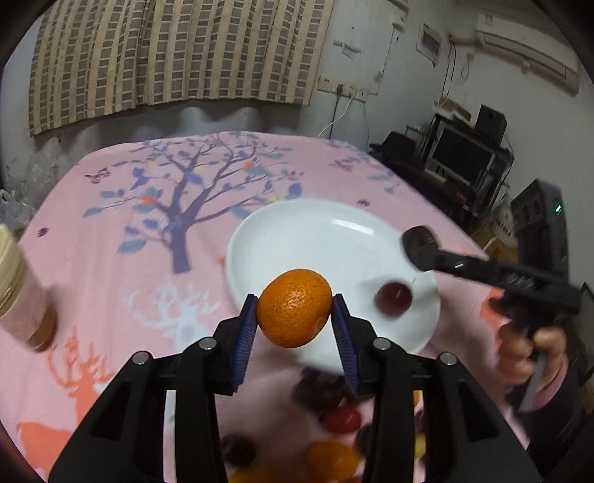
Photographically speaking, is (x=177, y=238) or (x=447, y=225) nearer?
(x=177, y=238)

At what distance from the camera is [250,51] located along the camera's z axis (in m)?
0.73

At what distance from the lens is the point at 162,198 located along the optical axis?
33.1 cm

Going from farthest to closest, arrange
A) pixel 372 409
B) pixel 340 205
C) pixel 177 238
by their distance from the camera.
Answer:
1. pixel 340 205
2. pixel 177 238
3. pixel 372 409

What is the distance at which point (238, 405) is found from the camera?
0.15 metres

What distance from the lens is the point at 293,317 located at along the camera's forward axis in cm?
10.0

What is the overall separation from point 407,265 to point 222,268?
25.0 cm

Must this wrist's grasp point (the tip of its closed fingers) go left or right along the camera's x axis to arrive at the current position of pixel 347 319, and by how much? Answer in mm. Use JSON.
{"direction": "right", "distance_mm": 24}

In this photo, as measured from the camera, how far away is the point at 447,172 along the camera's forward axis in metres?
1.24

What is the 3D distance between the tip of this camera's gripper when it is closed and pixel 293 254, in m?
0.15

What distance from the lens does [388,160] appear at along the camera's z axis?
4.069 feet

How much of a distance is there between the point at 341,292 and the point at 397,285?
0.212ft

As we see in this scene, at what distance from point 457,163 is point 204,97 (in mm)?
1516

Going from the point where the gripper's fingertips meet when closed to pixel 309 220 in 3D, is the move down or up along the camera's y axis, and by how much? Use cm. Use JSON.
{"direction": "up", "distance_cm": 7.0}

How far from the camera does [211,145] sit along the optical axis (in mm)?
529

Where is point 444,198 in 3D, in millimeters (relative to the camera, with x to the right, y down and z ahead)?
(748, -229, 942)

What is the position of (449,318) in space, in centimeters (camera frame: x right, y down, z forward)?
(21.4, 10.2, 24.9)

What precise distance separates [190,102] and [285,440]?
114.0 cm

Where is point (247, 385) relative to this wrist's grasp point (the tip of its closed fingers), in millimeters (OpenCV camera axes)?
(-39, 83, 32)

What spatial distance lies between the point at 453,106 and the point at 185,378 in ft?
5.43

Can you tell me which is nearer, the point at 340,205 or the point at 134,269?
the point at 134,269

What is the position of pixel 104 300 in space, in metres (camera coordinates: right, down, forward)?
(-0.203, 0.060, 0.177)

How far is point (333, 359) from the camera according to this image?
0.18 metres

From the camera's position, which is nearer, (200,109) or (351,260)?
(351,260)

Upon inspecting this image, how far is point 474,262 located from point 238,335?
0.17 m

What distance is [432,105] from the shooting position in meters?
1.23

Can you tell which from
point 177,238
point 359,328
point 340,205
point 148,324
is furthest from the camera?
point 340,205
